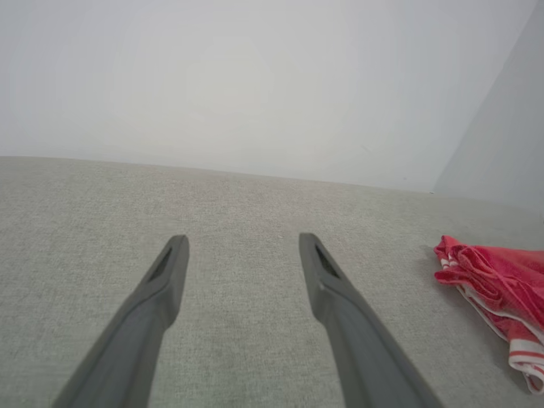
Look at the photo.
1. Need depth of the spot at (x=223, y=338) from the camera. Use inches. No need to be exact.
7 inches.
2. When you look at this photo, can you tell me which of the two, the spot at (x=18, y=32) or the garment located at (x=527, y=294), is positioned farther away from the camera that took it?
The spot at (x=18, y=32).
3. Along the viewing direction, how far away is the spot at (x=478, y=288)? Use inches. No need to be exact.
10 inches.
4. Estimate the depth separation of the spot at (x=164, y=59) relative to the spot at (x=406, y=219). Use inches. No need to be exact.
3 inches.
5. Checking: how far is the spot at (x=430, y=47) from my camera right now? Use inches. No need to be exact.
22 inches.
